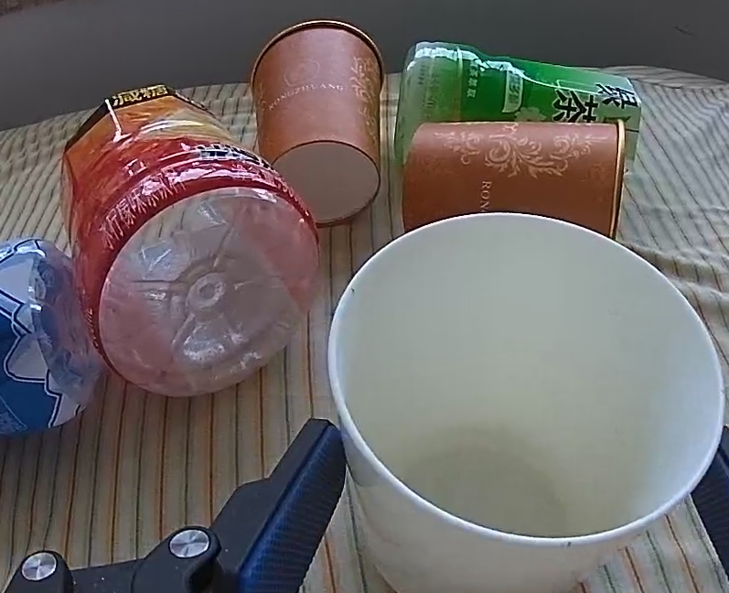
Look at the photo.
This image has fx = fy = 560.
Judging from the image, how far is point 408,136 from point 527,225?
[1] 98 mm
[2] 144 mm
2
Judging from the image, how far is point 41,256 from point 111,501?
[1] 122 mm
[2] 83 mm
2
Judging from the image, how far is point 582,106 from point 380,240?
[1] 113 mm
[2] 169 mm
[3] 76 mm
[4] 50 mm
1
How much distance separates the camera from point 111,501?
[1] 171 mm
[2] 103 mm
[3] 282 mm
1
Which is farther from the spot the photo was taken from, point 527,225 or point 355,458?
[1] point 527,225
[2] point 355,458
1
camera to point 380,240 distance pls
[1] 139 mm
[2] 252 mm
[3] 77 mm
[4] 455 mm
2
